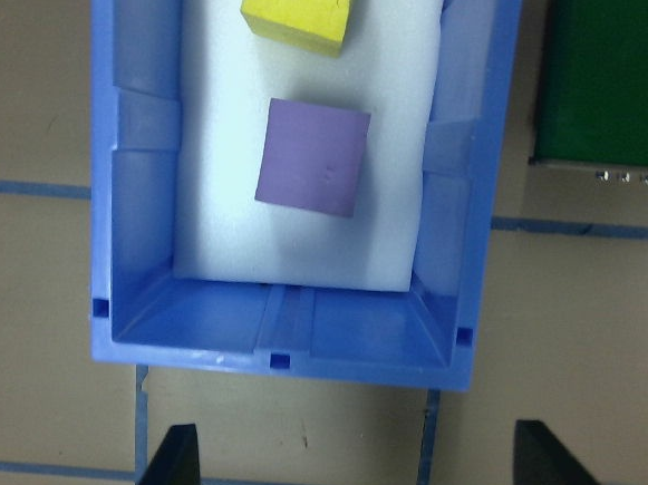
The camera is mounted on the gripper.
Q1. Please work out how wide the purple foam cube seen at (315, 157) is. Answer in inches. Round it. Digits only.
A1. 2

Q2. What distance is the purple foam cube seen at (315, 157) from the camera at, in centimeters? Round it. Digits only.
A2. 29

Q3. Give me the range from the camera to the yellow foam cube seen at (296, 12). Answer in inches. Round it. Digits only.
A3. 11

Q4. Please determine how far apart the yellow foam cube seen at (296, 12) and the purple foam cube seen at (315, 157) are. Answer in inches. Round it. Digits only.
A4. 3

